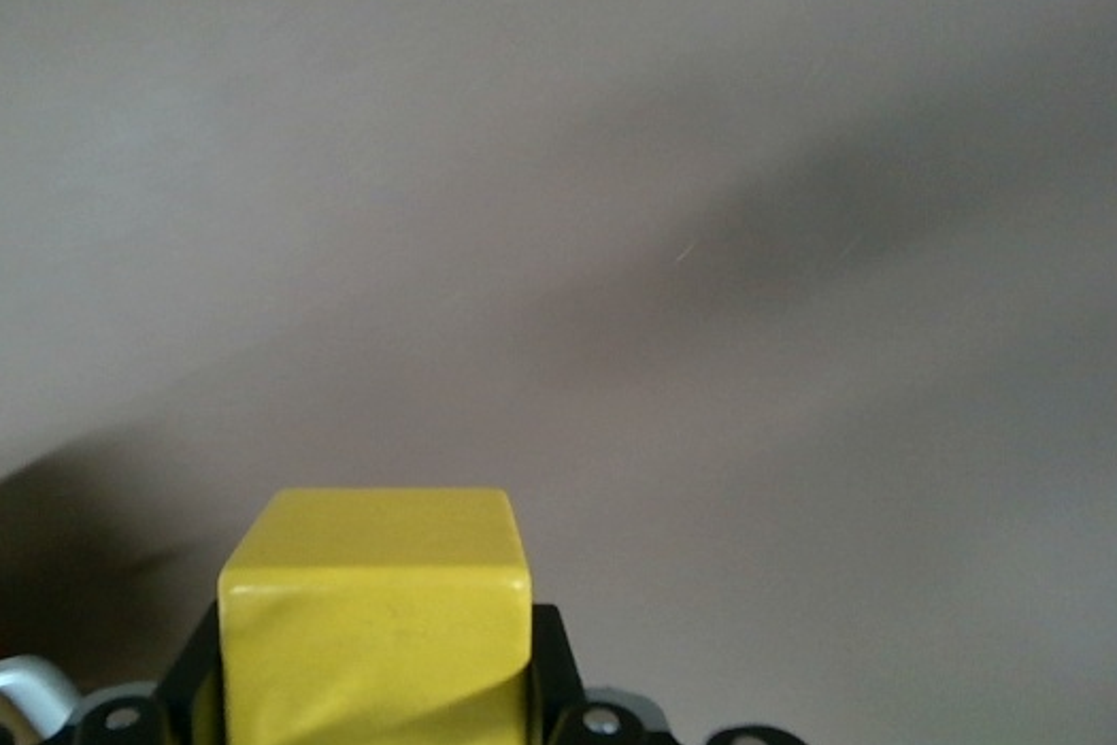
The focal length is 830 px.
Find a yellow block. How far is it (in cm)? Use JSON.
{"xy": [375, 603], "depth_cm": 13.4}
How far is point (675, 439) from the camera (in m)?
0.49
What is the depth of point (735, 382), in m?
0.47
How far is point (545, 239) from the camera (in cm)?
45.5
